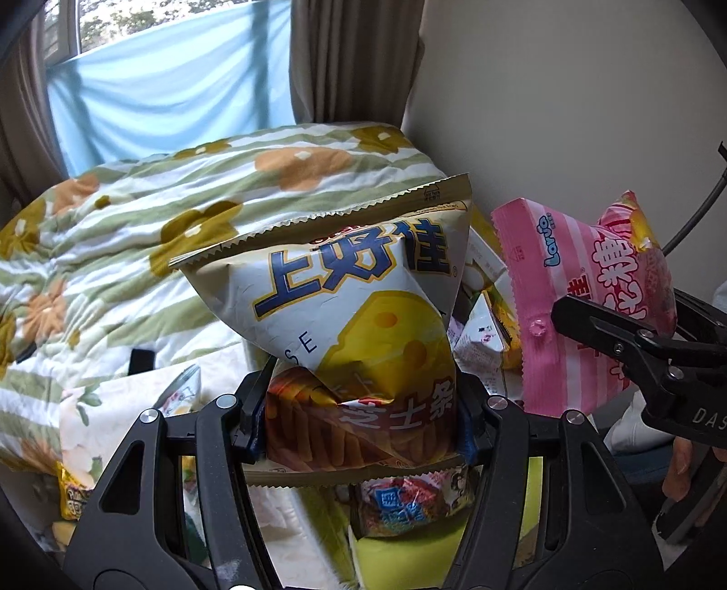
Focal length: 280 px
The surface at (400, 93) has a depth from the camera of 1108 mm.
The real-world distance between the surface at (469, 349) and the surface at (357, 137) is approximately 1019 mm.
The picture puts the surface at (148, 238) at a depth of 624 mm.
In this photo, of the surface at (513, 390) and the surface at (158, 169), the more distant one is the surface at (158, 169).
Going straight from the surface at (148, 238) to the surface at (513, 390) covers 883 mm.
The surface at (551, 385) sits 94 mm from the camera.
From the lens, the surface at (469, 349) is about 235 mm away.
